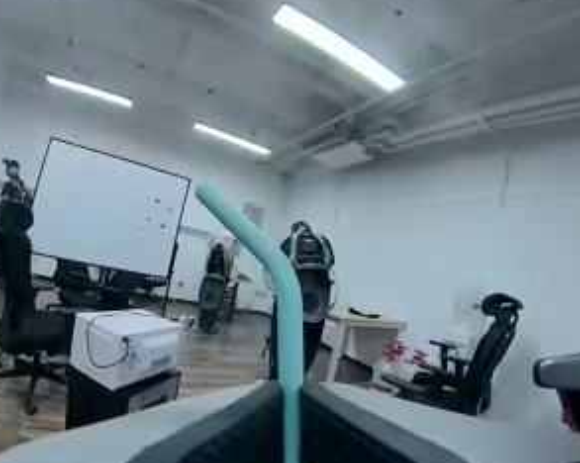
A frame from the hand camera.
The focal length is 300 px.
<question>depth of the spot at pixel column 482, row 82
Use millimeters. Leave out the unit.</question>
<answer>2856</answer>
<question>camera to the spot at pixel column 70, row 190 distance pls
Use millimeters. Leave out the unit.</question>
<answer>2002</answer>
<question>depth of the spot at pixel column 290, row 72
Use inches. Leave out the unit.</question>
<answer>129.6</answer>
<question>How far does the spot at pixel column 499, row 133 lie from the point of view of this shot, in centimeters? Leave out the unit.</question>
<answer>276.1</answer>
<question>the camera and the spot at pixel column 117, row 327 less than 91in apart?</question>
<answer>yes</answer>
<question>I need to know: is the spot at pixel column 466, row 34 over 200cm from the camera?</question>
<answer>yes</answer>
